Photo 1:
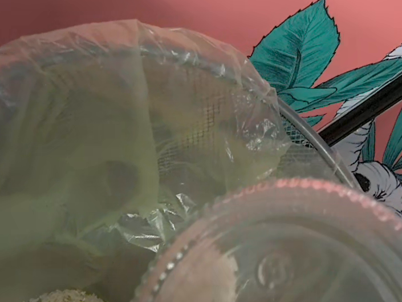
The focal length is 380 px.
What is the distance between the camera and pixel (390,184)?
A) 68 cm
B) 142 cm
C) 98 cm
A
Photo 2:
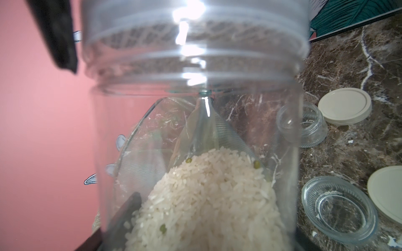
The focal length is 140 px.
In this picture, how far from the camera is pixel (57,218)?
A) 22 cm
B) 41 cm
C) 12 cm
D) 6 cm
B
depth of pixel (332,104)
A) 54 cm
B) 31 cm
B
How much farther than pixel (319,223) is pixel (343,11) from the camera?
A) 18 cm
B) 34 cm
A
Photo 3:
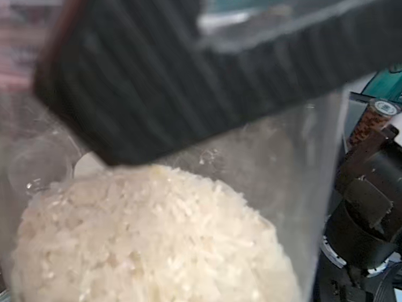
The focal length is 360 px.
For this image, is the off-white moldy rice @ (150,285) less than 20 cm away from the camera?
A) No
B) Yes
B
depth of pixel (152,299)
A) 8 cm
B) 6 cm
A
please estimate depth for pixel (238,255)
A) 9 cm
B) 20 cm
A
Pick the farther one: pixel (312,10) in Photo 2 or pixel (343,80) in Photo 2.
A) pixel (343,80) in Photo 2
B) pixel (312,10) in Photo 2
B
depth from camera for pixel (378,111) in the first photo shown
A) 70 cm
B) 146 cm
A
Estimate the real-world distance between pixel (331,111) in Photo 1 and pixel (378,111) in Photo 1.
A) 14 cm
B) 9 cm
B
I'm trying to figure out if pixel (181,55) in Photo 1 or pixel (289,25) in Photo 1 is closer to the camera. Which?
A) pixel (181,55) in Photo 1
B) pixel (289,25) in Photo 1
A
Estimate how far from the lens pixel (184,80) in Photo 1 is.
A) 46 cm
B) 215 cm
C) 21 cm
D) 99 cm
C
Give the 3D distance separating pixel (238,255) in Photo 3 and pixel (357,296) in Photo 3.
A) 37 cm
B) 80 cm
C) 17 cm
A
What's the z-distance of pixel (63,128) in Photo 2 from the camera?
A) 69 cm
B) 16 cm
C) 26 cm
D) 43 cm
D
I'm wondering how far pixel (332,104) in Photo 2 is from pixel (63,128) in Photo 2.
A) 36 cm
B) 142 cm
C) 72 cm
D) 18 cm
C
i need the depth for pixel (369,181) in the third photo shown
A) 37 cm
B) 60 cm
A
